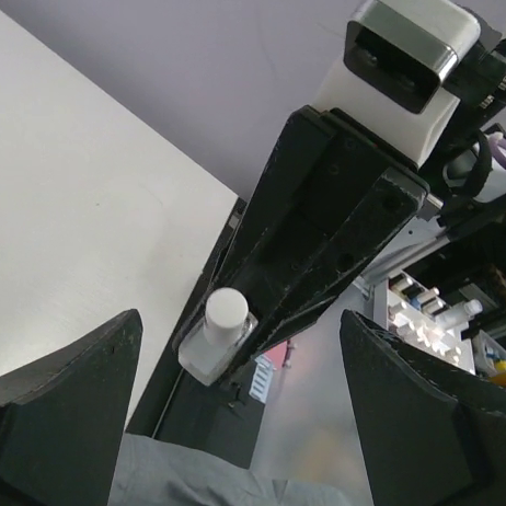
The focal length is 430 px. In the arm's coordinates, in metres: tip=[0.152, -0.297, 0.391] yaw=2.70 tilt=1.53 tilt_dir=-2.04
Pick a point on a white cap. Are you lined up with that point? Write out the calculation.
White cap: at (226, 306)
Spot straight below the gripper: (217, 335)
Error right in the image ≈ 0.000 m
Error up in the image ≈ 0.010 m
Image right, in the arm's axes = (cos(yaw), sin(yaw)) = (cos(2.70), sin(2.70)) = (-0.904, 0.427)
Image up, in the arm's axes = (-sin(yaw), cos(yaw)) = (-0.427, -0.904)
Move = error right * image right + error up * image up = 0.000 * (-0.904, 0.427) + 0.010 * (-0.427, -0.904) = (-0.004, -0.009) m
Target = tip + move = (0.152, -0.297) + (-0.004, -0.009) = (0.148, -0.306) m
Distance to move = sqrt((-0.004)^2 + (-0.009)^2) = 0.010 m
Lined up (within 0.02 m)? 0.010 < 0.02, so yes
